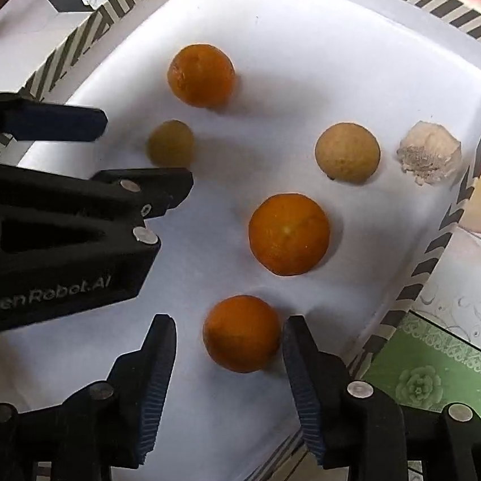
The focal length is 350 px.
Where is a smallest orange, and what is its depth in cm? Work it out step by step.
Location: (241, 333)
Edge pixels: (237, 372), (246, 294)
Span in the image = √((246 − 237)² + (372 − 294)²) = 79 px
Actual span ≈ 3.0 cm
Depth = focal length × actual span ÷ span in the image = 350 × 3.0 ÷ 79 = 13.3 cm
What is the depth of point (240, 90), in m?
0.175
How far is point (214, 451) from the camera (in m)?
0.132
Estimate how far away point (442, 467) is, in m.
0.050
